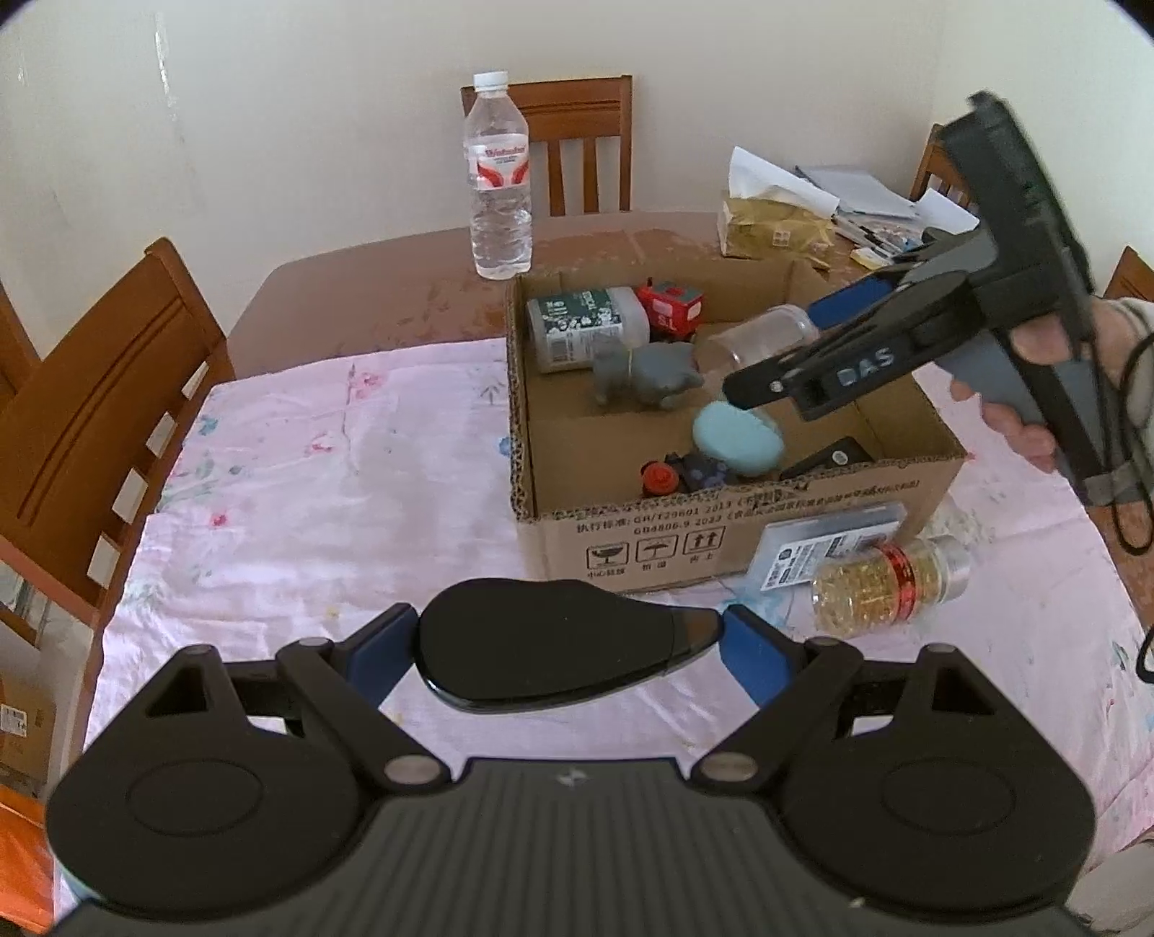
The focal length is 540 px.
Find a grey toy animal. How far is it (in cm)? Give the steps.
Location: (658, 369)
Endpoints: (593, 376), (701, 376)
Apparent size = 701 - 593 = 108 px
Actual size ≈ 6.9 cm
Depth = focal length × actual size / apparent size = 540 × 6.9 / 108 = 34.5 cm
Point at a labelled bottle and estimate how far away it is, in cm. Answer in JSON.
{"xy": [495, 125], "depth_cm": 41.3}
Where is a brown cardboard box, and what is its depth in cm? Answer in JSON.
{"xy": [578, 457], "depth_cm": 33.2}
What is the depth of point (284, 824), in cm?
4.5
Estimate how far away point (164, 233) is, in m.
1.022
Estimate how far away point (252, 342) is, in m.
0.491
